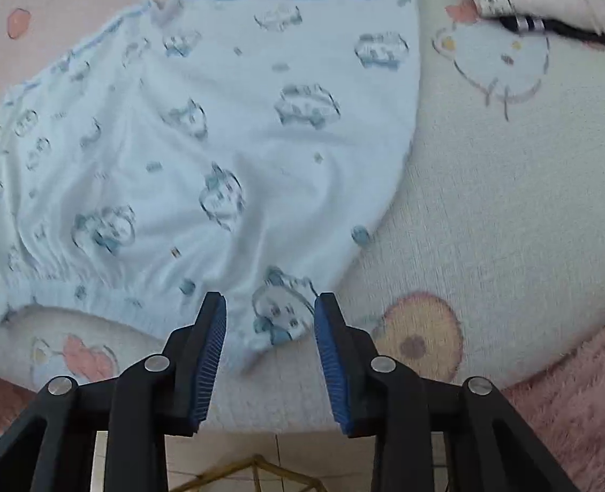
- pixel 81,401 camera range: 63 mm
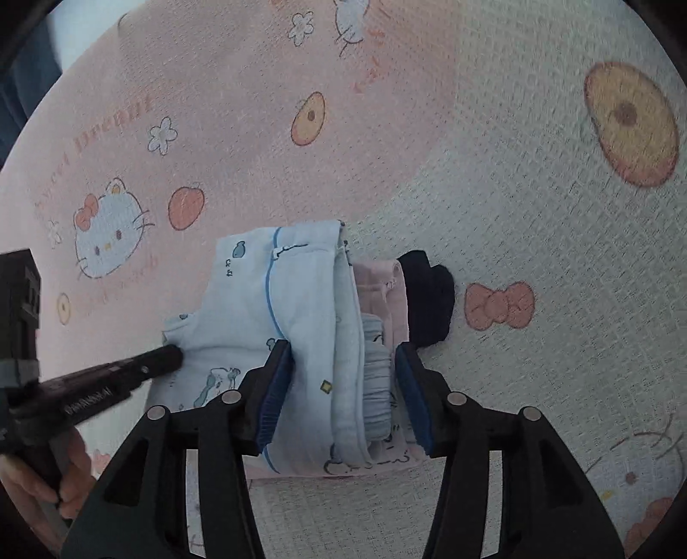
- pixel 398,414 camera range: 103 mm
